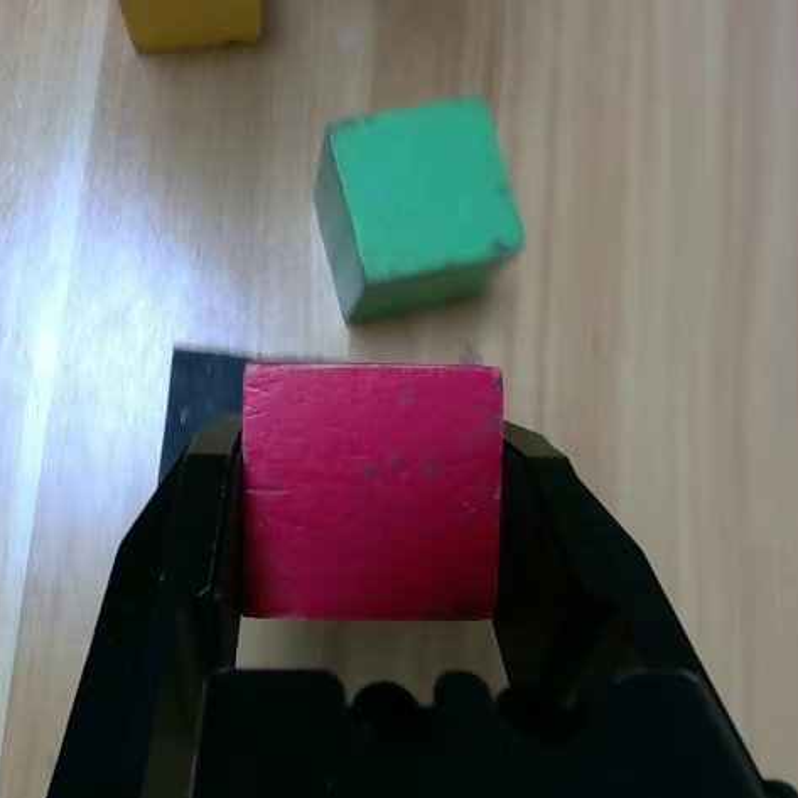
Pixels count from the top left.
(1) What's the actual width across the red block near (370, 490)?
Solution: 4.0 cm
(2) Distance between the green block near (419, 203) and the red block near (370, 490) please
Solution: 8.6 cm
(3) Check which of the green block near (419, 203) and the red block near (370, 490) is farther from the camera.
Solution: the green block
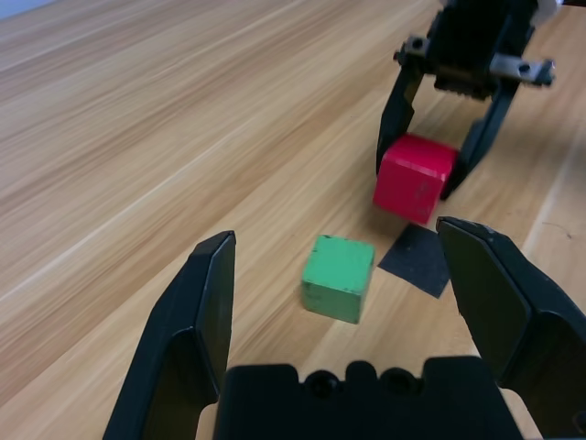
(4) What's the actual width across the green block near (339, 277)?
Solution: 4.2 cm
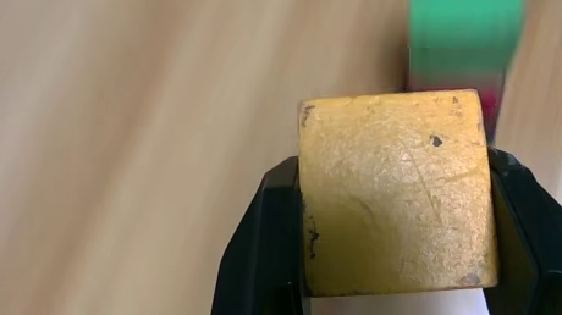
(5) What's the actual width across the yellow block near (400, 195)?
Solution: 3.9 cm
